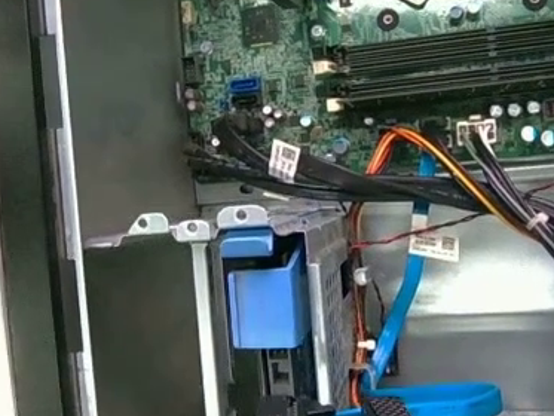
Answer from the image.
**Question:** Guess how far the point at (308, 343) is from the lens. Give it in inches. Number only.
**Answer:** 8.2

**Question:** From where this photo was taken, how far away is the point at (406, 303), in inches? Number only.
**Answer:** 10.9

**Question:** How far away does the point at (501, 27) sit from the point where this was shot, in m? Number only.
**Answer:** 0.297

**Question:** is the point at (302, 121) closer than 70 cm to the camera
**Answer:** yes

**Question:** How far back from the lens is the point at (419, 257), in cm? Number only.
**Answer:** 27.5

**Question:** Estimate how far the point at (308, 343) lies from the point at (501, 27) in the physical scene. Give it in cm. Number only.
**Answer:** 19.6

